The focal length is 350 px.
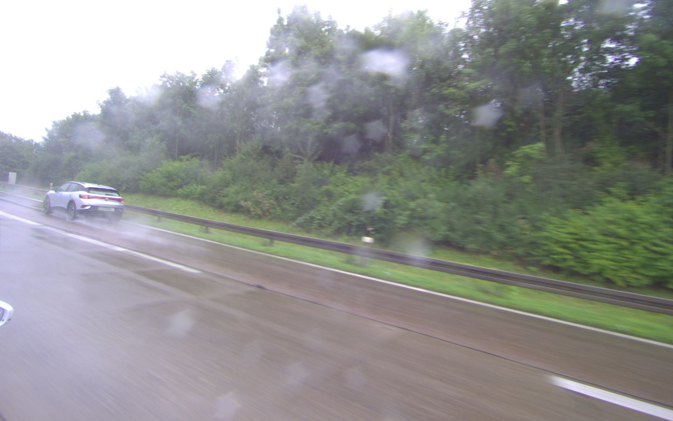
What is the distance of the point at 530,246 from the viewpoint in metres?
12.8

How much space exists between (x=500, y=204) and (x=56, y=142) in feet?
169

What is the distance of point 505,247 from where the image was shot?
13.4m

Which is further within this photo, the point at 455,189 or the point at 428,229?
the point at 455,189

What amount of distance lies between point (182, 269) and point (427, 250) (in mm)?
9807

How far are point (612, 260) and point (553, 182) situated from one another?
4.47 metres

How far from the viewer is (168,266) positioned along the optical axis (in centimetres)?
774

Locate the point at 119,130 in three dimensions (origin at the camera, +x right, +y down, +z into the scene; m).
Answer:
(-24.11, -9.49, 38.09)

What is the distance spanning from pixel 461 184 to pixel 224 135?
3276 centimetres

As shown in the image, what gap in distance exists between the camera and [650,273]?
422 inches

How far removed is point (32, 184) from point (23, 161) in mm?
27829

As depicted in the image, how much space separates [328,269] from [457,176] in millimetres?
11813

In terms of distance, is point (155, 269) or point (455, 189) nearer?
point (155, 269)

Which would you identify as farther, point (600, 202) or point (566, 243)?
point (600, 202)

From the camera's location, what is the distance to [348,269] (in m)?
10.6

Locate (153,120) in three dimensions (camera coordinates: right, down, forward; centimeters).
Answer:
(-2079, -1076, 3896)

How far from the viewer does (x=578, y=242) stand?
472 inches

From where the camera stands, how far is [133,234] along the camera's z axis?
12.4m

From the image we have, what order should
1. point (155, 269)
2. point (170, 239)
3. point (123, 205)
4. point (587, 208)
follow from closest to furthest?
point (155, 269)
point (170, 239)
point (587, 208)
point (123, 205)

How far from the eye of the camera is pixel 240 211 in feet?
69.4

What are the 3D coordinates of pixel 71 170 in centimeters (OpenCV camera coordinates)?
(-3143, -558, 4084)

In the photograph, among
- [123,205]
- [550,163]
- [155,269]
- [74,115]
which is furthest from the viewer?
[74,115]

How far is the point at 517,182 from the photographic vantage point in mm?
15941
